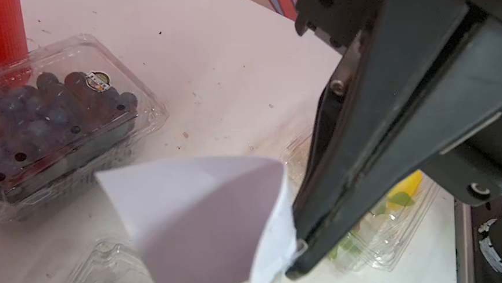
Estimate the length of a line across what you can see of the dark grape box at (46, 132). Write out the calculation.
True size ≈ 12.7 cm
Edge pixels: (11, 63), (75, 189)
Size in pixels = √((75 - 11)² + (189 - 63)²) = 141 px
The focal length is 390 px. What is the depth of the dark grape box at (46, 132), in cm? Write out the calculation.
Depth = focal length × true size / size in pixels = 390 × 12.7 / 141 = 35.1 cm
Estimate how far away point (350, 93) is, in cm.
11.1
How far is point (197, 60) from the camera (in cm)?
52.5
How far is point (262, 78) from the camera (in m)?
0.534
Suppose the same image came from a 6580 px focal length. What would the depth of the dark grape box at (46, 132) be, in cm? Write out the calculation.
Depth = focal length × true size / size in pixels = 6580 × 12.7 / 141 = 592.7 cm
